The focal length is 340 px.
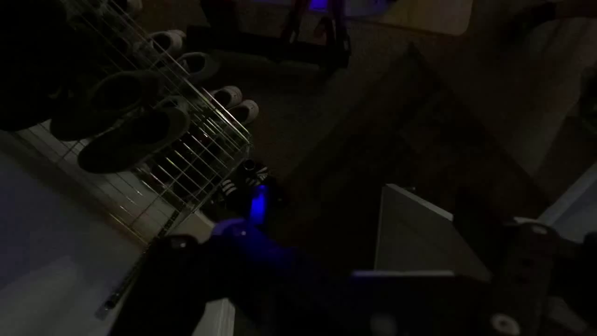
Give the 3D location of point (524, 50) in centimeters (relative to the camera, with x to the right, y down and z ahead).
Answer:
(103.3, -55.0, 157.7)

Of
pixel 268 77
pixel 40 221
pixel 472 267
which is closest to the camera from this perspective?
pixel 40 221

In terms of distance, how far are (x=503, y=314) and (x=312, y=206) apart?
149.7cm

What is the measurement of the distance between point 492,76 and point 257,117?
109.4 cm

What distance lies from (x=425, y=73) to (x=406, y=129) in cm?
25.6

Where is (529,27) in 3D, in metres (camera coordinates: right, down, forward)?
(1.027, -0.638, 1.536)

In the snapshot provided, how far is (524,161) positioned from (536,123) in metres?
0.185

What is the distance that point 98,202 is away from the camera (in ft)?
3.192

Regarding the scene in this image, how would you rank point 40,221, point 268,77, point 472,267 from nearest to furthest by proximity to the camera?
point 40,221 < point 472,267 < point 268,77

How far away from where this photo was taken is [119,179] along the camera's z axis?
114.0 cm

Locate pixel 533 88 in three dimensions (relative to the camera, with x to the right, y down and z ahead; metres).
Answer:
(1.095, -0.380, 1.612)

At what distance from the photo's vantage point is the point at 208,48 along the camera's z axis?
1350 mm

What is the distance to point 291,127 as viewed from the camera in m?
1.492

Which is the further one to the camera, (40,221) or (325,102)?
(325,102)

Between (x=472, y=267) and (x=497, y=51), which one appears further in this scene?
(x=497, y=51)

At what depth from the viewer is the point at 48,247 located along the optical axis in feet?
2.377

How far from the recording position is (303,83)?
4.822 feet

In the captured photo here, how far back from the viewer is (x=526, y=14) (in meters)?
1.518

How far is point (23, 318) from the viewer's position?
1.880ft

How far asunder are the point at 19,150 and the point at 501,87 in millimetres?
1839

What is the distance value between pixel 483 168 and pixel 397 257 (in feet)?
2.157

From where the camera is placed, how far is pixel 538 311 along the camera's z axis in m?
0.072
